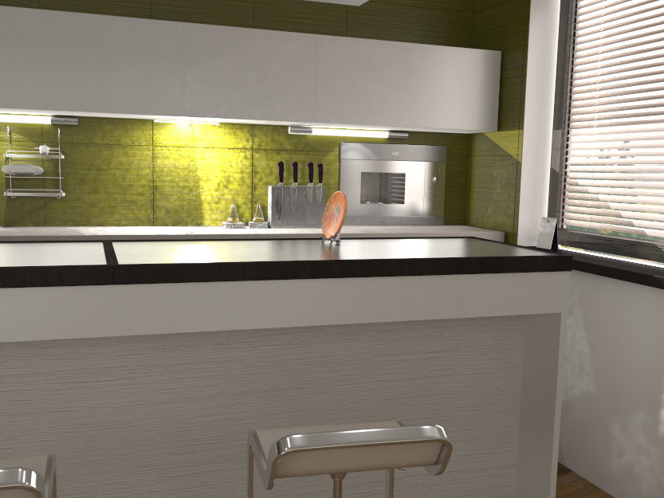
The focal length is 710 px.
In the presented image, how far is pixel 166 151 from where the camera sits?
3.67 metres

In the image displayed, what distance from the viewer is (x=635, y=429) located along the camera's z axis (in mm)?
2953

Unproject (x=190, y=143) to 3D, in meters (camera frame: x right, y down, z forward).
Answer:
(-0.74, -0.55, 3.70)

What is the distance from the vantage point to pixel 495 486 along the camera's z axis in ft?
8.61

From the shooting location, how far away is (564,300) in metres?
2.38

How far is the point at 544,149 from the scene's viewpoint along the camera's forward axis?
3750 mm

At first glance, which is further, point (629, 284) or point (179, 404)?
point (629, 284)

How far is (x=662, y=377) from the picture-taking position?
9.23 ft

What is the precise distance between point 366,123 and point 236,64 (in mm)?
722

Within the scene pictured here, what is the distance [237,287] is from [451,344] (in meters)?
0.88

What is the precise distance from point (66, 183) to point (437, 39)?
7.18 ft

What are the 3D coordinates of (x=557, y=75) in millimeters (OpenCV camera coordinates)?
(1171, -902, 3671)

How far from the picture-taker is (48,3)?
3.41 meters

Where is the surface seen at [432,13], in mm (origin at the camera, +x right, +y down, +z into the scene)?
(575, -1345, 4057)

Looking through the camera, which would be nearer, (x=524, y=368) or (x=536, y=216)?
(x=524, y=368)

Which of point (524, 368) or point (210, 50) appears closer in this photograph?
point (524, 368)

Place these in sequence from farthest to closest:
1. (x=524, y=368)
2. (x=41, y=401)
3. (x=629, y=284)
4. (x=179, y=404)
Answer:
(x=629, y=284) → (x=524, y=368) → (x=179, y=404) → (x=41, y=401)

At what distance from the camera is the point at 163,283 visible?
1936 millimetres

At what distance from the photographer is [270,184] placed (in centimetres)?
386

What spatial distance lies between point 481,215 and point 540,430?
1.81 metres

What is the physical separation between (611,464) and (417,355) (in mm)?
1275

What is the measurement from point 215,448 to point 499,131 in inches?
97.0

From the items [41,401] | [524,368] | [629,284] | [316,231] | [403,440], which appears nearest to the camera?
[403,440]
